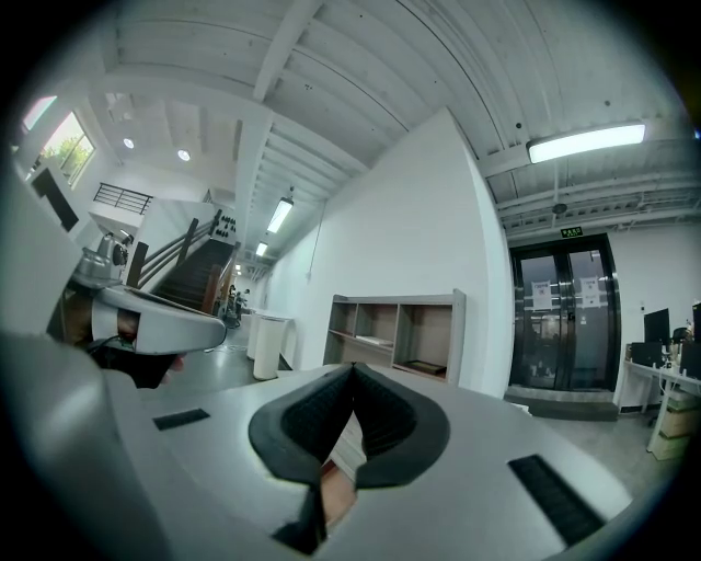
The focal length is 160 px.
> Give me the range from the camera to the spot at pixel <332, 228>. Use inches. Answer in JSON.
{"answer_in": 76.5}
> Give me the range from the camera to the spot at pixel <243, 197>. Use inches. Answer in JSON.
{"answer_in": 87.8}
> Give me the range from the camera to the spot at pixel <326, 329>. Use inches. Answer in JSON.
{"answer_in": 57.9}
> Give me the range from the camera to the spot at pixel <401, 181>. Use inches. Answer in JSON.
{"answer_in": 45.0}
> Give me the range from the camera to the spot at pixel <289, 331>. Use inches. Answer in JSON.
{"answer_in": 89.4}
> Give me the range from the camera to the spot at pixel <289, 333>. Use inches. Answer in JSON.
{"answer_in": 88.4}
